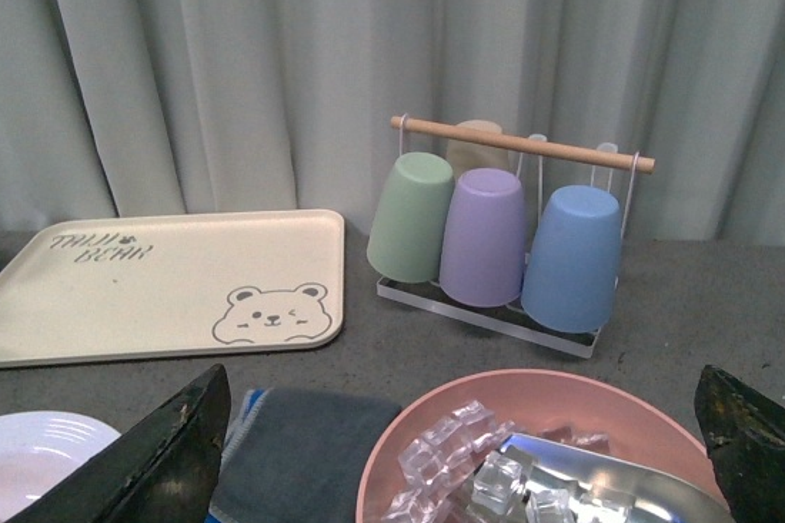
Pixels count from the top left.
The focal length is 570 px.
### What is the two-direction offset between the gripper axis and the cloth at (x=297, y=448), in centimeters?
8.9cm to the left, 27.1cm down

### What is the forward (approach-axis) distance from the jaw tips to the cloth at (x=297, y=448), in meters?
roughly 0.218m

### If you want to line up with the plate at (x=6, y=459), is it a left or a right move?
left

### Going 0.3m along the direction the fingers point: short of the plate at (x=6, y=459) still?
no

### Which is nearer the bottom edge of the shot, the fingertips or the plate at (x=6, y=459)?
the plate at (x=6, y=459)

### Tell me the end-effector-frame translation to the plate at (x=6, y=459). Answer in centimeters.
29.7cm to the left, 26.5cm down, 20.1cm forward

